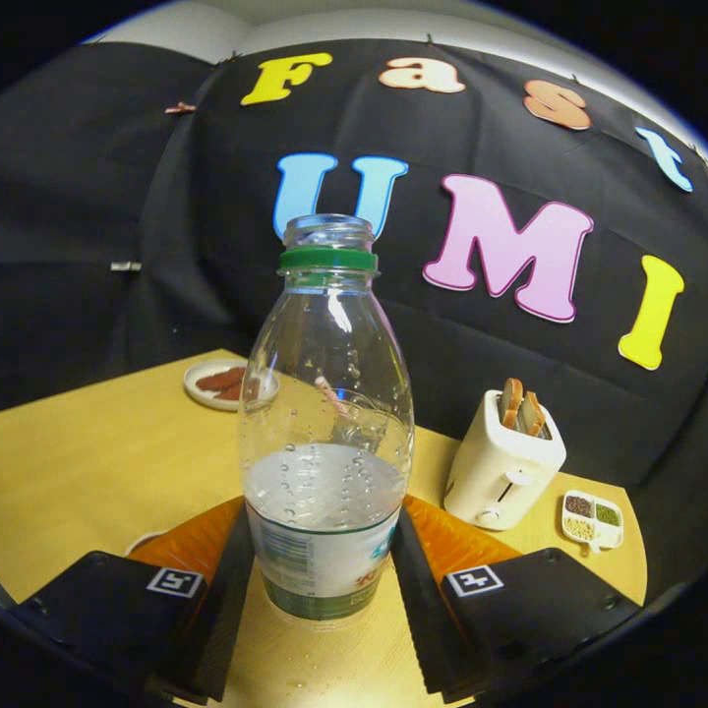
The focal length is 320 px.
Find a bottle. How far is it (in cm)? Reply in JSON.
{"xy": [328, 401], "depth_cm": 8.9}
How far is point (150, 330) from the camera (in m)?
0.977
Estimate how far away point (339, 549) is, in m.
0.092
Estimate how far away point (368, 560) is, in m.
0.099
